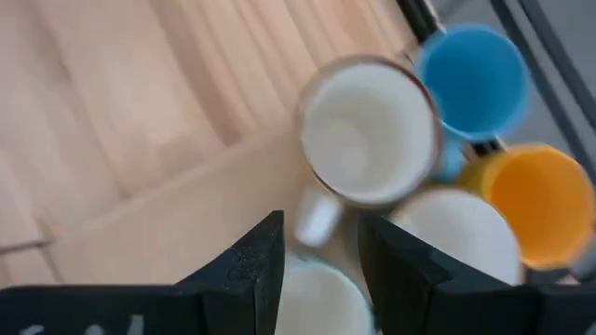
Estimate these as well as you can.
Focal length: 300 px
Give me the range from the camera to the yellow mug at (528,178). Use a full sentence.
The distance between the lens and the yellow mug at (528,178) is 23.9 cm.
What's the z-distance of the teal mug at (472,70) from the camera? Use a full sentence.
The teal mug at (472,70) is at a depth of 25.5 cm.
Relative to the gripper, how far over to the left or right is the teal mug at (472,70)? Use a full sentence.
The TCP must translate sideways to align with the teal mug at (472,70), by 13.9 cm to the right.
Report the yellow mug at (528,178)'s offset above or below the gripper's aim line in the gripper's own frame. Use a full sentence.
For the arm to point straight at the yellow mug at (528,178), its up/down shift in the end effector's frame is 3.4 cm down.
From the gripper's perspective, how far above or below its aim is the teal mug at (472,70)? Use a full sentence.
The gripper's vertical error to the teal mug at (472,70), expressed in its own frame, is 4.6 cm up.
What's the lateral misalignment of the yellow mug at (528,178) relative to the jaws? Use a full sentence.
Compared with the fingertips, the yellow mug at (528,178) sits off to the side by 17.5 cm to the right.
